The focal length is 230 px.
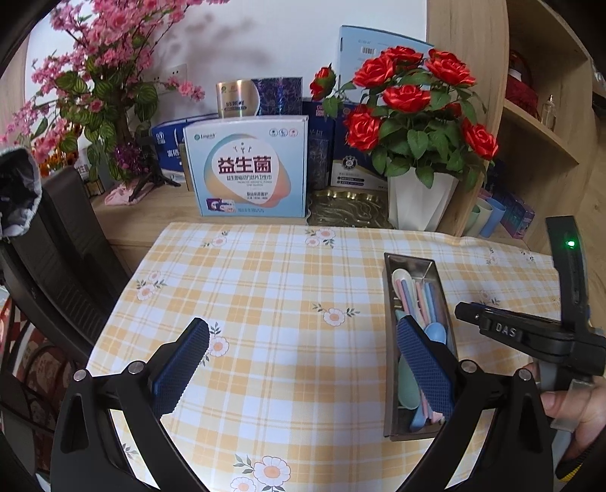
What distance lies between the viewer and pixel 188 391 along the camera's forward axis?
0.225 meters

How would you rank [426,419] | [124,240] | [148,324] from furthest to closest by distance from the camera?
[124,240] → [148,324] → [426,419]

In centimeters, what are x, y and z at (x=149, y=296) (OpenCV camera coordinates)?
(-26.0, 7.7, 33.1)

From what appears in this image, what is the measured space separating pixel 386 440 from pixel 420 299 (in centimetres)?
22.4

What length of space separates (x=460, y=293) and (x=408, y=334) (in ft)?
1.159

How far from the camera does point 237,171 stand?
1.578 feet

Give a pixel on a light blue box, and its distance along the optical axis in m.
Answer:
(250, 170), 0.480 m

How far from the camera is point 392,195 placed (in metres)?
0.471

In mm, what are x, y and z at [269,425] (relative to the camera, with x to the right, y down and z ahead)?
(-36, 194, 206)

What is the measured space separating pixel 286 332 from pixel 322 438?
0.492 ft

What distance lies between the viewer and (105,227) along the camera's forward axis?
0.538 meters

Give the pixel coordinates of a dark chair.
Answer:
(57,265)

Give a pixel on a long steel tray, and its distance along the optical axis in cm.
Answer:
(390, 352), 25.3 cm

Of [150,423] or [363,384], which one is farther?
[363,384]

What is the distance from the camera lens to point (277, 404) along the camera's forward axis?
8.91 inches

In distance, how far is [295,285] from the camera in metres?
0.366

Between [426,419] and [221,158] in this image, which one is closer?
[426,419]

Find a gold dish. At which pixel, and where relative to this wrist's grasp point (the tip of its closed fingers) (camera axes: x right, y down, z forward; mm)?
[349,208], offset (125, -147, 468)

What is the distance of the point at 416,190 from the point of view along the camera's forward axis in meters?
0.404

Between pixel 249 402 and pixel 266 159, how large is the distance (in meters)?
0.439

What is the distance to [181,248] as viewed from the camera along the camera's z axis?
426mm
